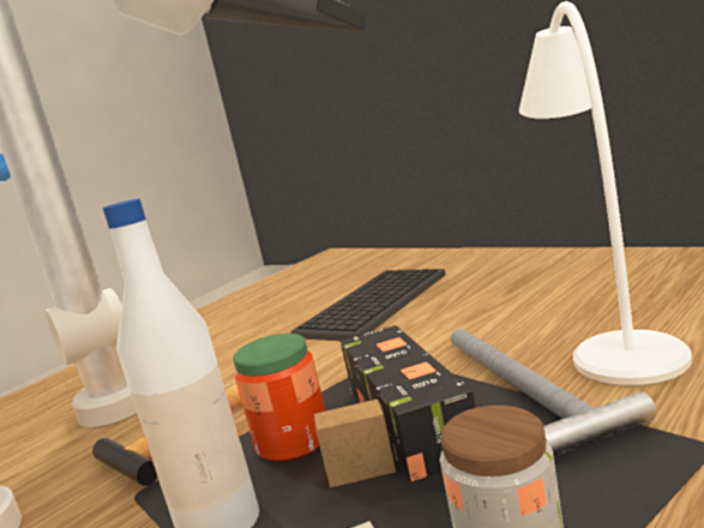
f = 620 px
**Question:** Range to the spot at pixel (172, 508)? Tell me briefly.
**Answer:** Depth: 53.0 centimetres.

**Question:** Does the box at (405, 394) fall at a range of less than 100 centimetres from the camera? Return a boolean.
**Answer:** True

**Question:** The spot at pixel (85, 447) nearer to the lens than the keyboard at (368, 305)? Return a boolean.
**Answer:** True

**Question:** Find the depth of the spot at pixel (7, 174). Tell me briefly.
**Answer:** Looks like 118.1 centimetres.

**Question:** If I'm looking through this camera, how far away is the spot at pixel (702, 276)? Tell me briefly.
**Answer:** Close to 90.1 centimetres.

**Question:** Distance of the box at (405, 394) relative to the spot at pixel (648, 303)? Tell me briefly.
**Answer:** Best guess: 44.3 centimetres.

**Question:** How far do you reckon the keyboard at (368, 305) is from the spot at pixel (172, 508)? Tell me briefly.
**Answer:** roughly 55.4 centimetres

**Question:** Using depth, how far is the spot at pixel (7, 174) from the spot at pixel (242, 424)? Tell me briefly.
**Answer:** roughly 77.9 centimetres

